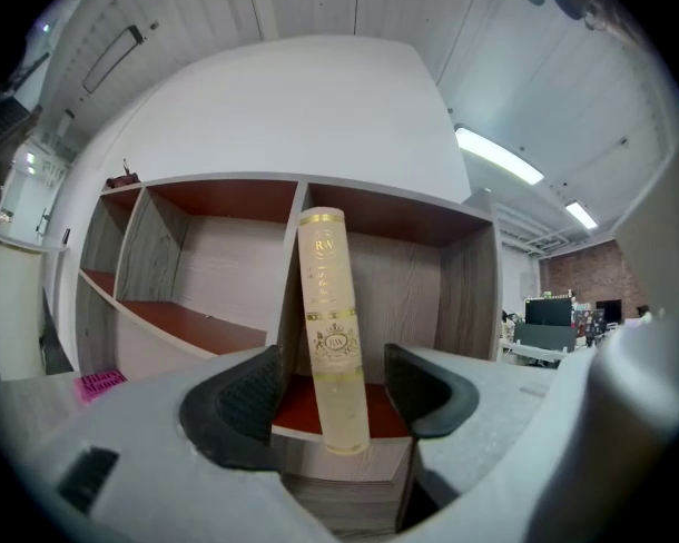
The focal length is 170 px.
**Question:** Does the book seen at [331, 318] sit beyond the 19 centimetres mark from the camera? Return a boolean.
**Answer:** false

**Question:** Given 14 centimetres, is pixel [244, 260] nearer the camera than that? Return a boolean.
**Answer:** false

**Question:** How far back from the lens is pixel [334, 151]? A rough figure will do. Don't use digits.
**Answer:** thirty-four centimetres

